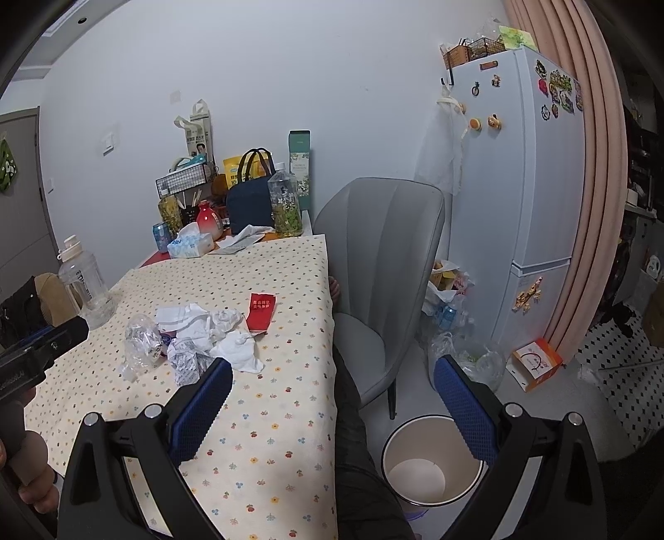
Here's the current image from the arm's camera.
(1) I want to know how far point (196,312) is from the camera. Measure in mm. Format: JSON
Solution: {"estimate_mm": 399}
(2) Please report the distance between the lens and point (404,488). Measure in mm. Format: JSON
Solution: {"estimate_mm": 528}
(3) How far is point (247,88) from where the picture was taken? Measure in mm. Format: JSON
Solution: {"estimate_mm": 843}
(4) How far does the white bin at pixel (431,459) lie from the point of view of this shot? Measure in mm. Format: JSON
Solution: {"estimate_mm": 579}
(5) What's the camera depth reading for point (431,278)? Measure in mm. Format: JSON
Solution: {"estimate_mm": 1216}
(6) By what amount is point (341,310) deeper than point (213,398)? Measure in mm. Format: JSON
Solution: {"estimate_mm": 818}
